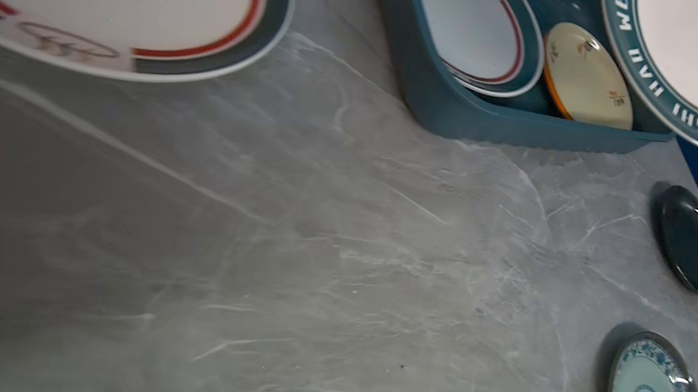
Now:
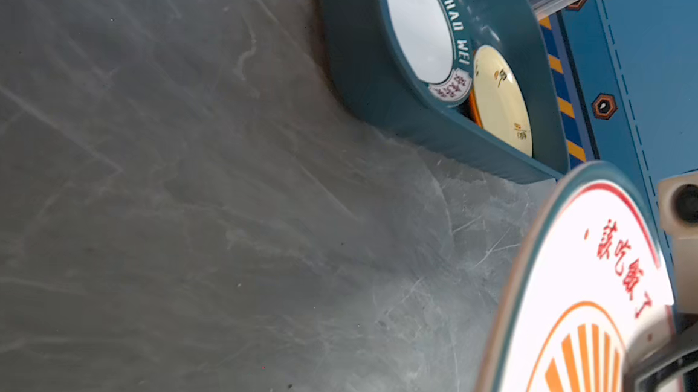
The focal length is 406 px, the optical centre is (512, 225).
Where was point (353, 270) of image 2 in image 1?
[447, 268]
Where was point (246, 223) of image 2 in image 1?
[355, 244]
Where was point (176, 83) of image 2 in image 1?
[293, 149]
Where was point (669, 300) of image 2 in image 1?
moved
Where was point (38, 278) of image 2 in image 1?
[227, 303]
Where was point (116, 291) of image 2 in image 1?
[273, 306]
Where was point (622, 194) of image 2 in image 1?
moved
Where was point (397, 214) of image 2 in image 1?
[486, 212]
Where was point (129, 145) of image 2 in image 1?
[268, 203]
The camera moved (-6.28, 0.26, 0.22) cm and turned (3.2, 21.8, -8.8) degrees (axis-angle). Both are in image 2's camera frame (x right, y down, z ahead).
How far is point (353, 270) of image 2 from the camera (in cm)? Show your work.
Match in image 1: (447, 268)
Lens distortion: small
With the camera's turn undone = (447, 268) rotated by (-3.2, -21.8, 8.8) degrees = (259, 274)
Disparity in x = 259 - 353 = -94 px
Pixels from centre = 259 - 512 = -253 px
Depth = (focal length * move right - pixels from centre * move ahead) / disparity = (406 * (-6.28) - (-253) * 0.22) / (-94) = (-2549.68 - (-55.66)) / (-94) = -2494.02 / (-94) = 26.5 cm
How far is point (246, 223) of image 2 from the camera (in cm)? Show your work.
Match in image 1: (355, 244)
Lens distortion: small
With the camera's turn undone = (355, 244) rotated by (-3.2, -21.8, 8.8) degrees = (130, 230)
Disparity in x = 130 - 246 = -116 px
Pixels from centre = 130 - 512 = -382 px
Depth = (focal length * move right - pixels from centre * move ahead) / disparity = (406 * (-6.28) - (-382) * 0.22) / (-116) = (-2549.68 - (-84.04)) / (-116) = -2465.64 / (-116) = 21.3 cm
